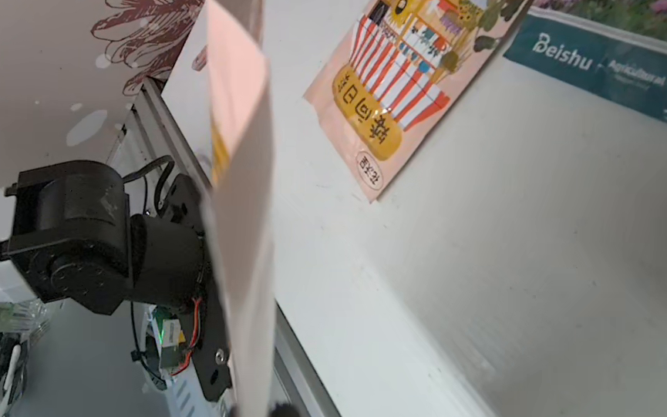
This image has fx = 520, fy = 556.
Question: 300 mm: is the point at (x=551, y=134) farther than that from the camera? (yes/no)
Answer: No.

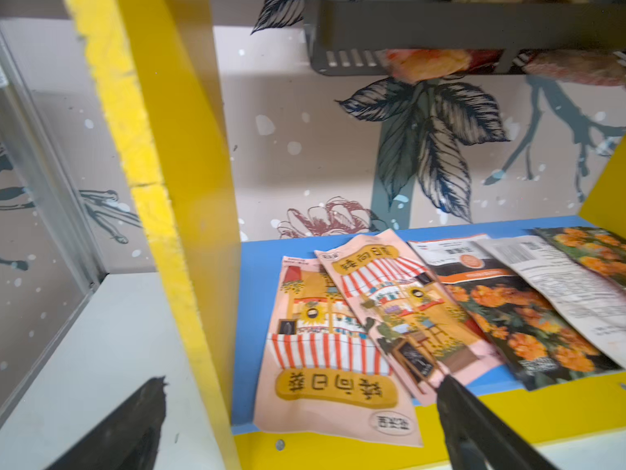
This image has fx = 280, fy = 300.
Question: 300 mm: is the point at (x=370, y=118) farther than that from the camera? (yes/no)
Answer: Yes.

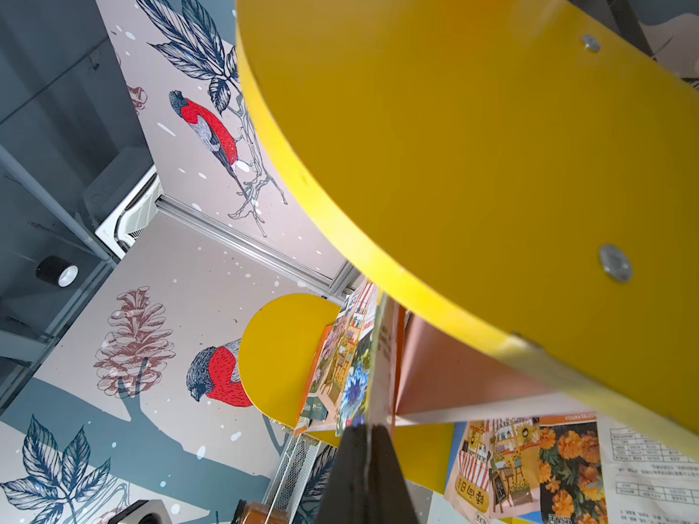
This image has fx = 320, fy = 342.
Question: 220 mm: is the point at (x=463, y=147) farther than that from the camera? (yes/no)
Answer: No.

